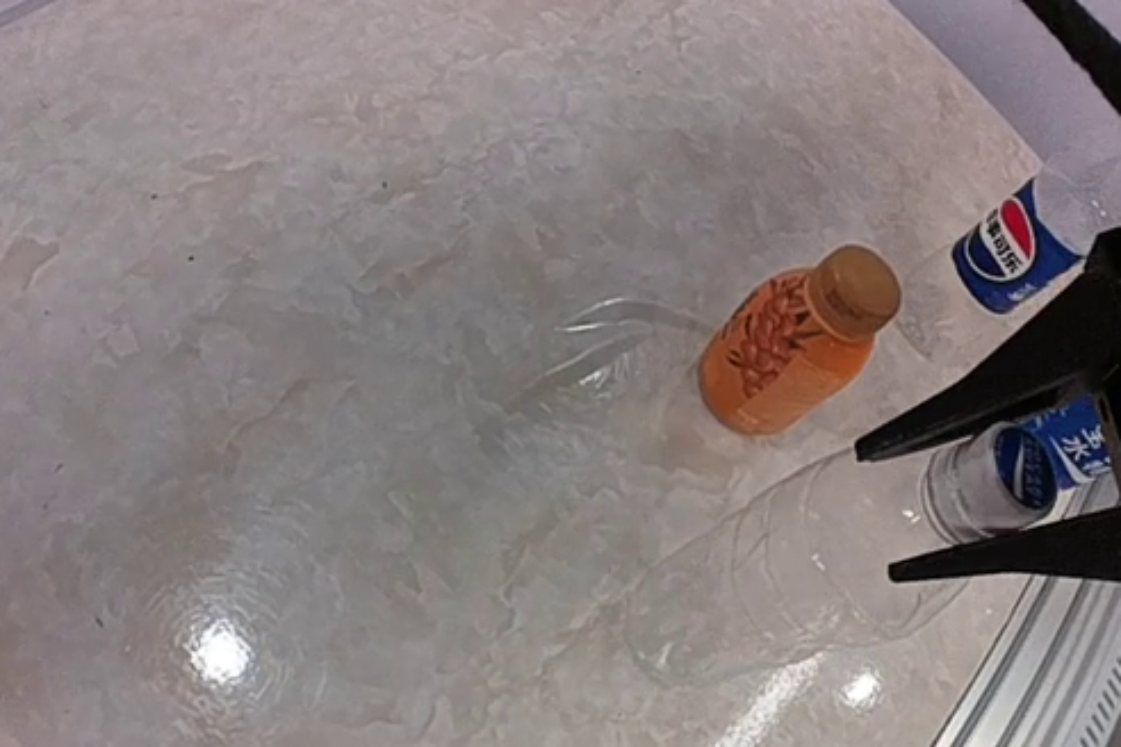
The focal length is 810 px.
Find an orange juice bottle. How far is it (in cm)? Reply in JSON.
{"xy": [796, 340], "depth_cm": 35.3}
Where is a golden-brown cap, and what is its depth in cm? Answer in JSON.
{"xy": [857, 290], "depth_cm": 32.8}
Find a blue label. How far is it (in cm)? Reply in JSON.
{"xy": [1010, 256], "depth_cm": 40.2}
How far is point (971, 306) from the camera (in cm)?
53.3
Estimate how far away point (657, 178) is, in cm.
47.2
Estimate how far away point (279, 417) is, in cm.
35.2
